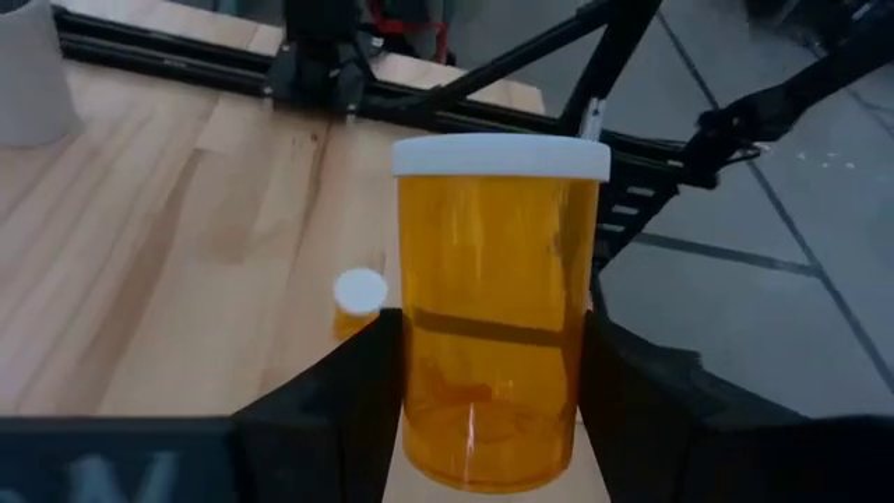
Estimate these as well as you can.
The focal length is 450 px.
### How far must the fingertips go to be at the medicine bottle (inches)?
About 0.9 in.

